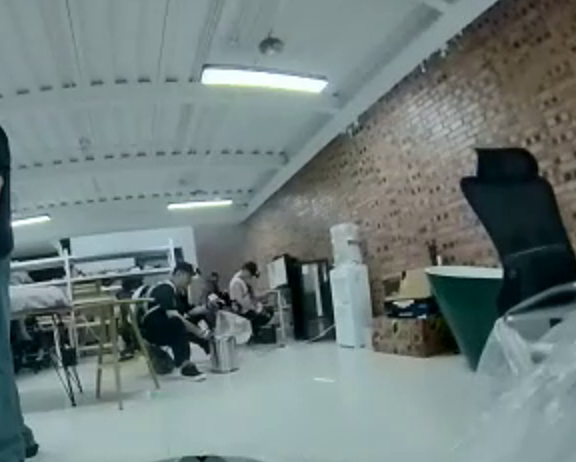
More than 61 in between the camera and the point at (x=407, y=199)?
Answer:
yes
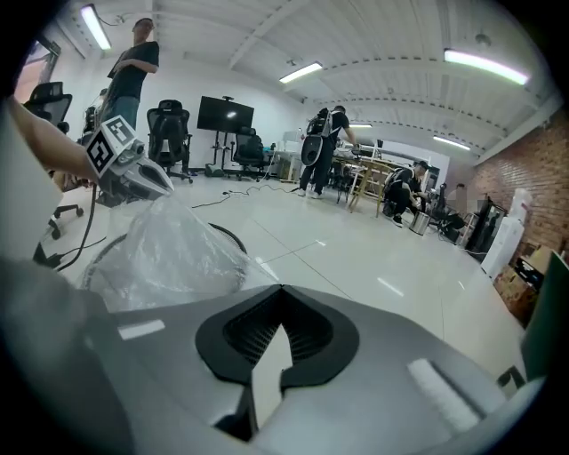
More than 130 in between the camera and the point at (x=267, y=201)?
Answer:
no
